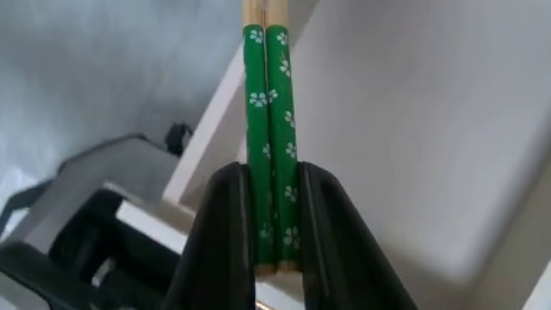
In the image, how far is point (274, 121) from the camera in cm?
13.8

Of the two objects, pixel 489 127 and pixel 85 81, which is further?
pixel 85 81

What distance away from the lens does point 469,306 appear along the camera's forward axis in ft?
1.741

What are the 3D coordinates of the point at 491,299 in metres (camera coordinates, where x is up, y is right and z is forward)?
(-0.147, 0.217, 0.486)

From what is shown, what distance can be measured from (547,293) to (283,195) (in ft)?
1.254

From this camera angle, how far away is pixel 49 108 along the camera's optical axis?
108.9 centimetres

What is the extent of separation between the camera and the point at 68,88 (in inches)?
42.43

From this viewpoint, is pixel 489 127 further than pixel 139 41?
No

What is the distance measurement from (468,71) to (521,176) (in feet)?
0.435

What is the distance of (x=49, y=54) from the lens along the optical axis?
108.5 centimetres

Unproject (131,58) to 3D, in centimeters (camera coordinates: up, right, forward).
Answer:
(21.5, -32.2, 104.5)

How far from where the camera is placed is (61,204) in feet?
2.513

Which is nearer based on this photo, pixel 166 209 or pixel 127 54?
pixel 166 209

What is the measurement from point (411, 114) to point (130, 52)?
702 millimetres

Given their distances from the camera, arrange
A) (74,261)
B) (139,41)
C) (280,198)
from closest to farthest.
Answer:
(280,198)
(74,261)
(139,41)

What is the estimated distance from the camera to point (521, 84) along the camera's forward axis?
557mm

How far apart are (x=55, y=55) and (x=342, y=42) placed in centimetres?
78.3

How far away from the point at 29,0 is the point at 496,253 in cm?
110.4

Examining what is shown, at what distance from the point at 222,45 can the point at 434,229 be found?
0.624 m

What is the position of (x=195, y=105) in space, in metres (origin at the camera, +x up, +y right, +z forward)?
(0.105, -0.175, 1.019)

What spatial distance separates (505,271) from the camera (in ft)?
1.613

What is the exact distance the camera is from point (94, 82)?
1063 mm

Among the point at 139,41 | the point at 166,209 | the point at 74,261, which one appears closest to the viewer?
the point at 166,209
